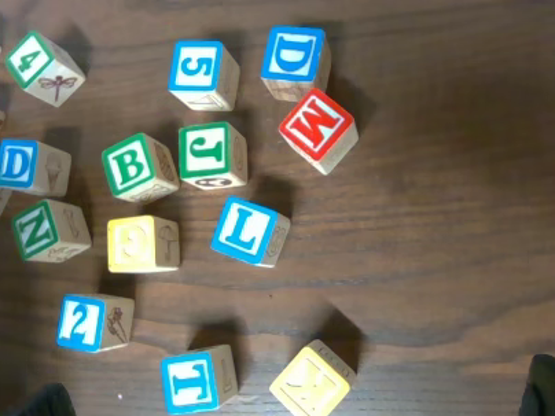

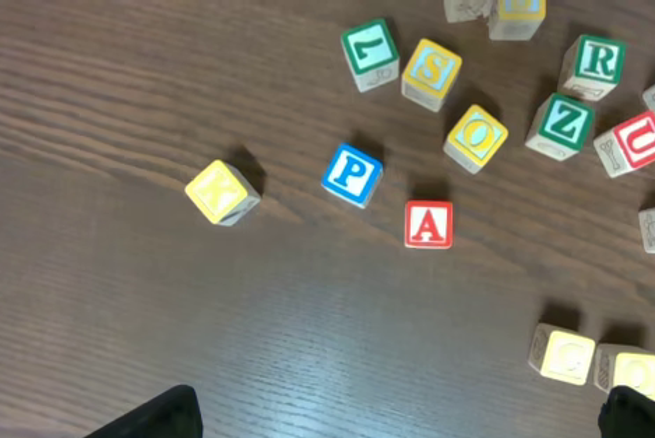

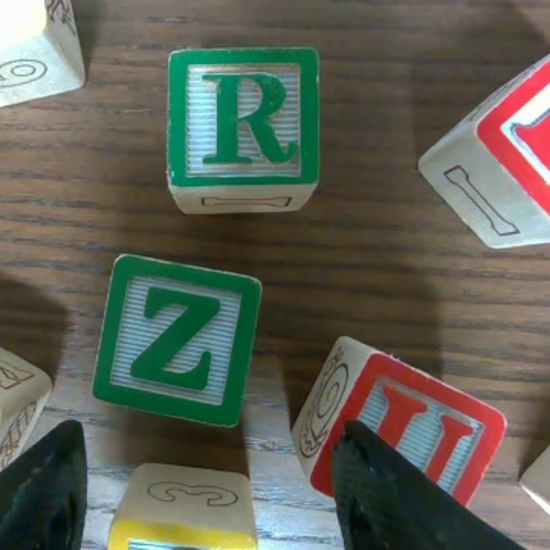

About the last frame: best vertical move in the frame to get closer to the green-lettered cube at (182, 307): up
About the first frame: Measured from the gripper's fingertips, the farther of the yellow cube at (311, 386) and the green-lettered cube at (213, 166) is the green-lettered cube.
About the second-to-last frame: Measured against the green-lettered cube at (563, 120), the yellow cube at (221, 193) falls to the left in the image.
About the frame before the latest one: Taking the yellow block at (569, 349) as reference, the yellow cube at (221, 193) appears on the left side in the photo.
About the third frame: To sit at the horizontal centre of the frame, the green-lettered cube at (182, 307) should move right.
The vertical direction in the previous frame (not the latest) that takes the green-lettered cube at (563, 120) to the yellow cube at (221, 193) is down.
